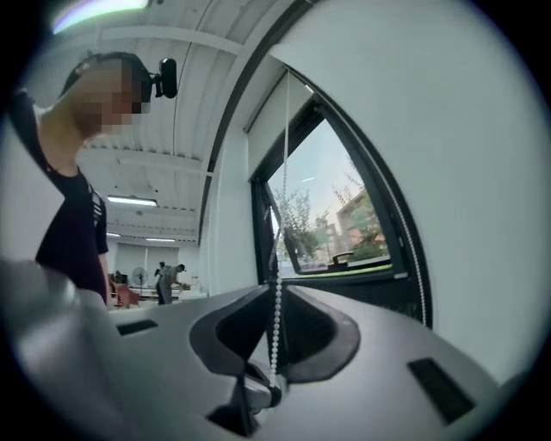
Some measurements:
Which sits in front relative to the camera, pixel (224, 220) or pixel (213, 164)?
[A] pixel (213, 164)
[B] pixel (224, 220)
B

Range to pixel (397, 215)?
[A] 42.2 cm
[B] 77.5 cm
[C] 23.0 cm
C

Is distance camera to pixel (300, 253) smaller than 200 cm?
[A] No
[B] Yes
B

Compare pixel (234, 115) with pixel (311, 140): which one is closer to the camera?
[A] pixel (234, 115)
[B] pixel (311, 140)
B

